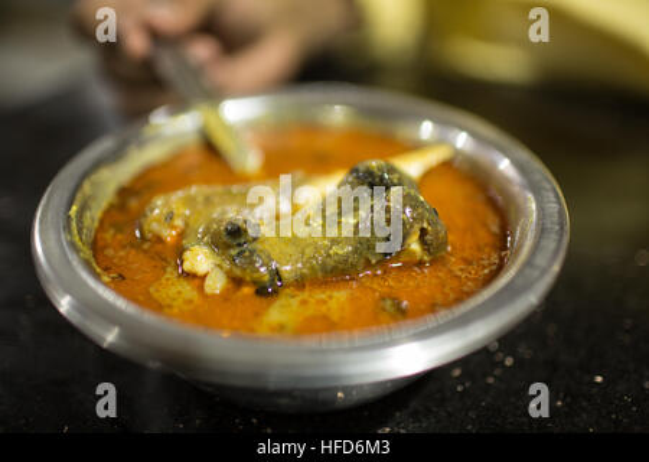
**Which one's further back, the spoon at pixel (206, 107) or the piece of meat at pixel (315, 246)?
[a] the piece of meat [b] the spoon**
b

